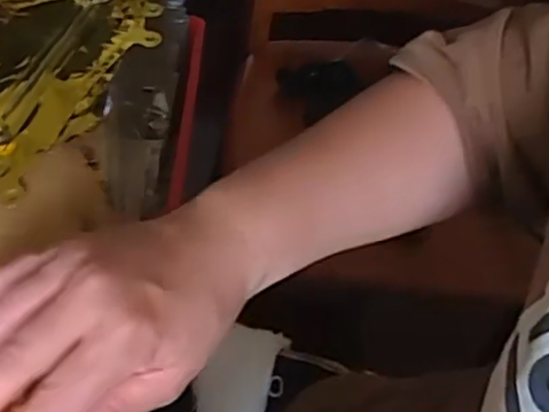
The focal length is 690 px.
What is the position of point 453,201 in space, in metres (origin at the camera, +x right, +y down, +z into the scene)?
(0.091, -0.005, 0.405)

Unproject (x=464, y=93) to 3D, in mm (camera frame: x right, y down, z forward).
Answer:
(93, -60, 379)

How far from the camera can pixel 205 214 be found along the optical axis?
32.8 centimetres

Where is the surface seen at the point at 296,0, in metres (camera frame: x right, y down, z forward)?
(0.029, -0.314, 1.052)

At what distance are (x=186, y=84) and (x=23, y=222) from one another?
543 millimetres

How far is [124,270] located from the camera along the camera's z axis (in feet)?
0.950

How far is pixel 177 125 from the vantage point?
888 millimetres

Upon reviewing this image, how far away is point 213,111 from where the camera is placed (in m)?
1.111

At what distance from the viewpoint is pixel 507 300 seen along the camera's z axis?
2.769ft

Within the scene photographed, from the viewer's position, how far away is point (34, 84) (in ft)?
1.365

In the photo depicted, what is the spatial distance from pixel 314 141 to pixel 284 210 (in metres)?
0.051

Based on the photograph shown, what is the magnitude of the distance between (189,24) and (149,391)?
658 millimetres

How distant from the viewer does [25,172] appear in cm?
38.4

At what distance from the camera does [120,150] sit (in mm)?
808

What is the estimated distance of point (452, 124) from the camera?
38.2 cm
